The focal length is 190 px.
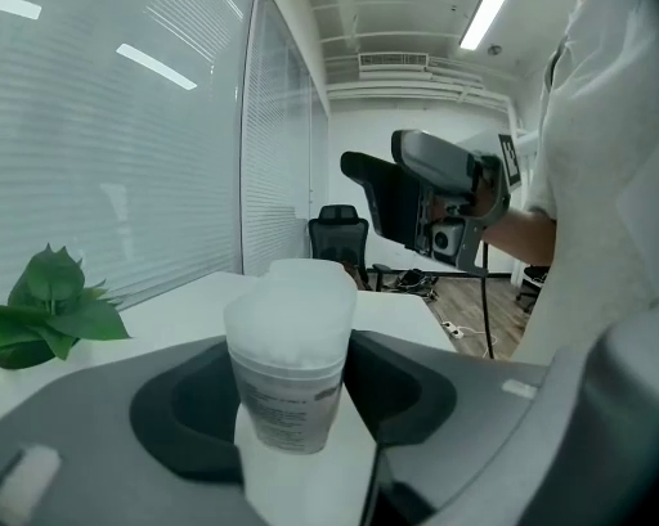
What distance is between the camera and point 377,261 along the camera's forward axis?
2928mm

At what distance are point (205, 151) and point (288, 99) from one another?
2.861 feet

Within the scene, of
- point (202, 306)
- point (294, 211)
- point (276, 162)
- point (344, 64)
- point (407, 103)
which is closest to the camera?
point (202, 306)

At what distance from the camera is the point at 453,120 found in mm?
2268

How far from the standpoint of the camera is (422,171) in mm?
121

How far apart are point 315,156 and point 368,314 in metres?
1.766

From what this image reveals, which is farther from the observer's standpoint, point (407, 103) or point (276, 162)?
point (407, 103)

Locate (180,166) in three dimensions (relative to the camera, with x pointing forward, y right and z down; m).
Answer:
(0.371, -0.376, -0.243)

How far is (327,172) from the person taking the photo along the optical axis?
2.407m

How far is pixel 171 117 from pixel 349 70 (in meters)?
2.982

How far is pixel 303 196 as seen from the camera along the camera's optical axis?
4.707 feet

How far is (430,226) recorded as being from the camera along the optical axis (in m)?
0.199

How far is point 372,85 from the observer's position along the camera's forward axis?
1.898 metres

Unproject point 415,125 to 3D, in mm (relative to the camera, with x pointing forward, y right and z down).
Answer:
(2364, 1317, -1942)

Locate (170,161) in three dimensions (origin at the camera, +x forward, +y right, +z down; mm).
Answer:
(337, -382, -243)

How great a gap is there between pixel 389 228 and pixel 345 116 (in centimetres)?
303.7

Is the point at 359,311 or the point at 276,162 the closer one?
the point at 359,311

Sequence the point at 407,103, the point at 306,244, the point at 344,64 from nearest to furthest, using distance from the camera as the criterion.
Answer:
the point at 306,244, the point at 344,64, the point at 407,103

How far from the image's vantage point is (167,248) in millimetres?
382

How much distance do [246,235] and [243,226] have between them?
4.0 centimetres

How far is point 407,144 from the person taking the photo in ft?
0.357

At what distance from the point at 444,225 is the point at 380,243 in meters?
2.759

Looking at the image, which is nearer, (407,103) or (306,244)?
(306,244)
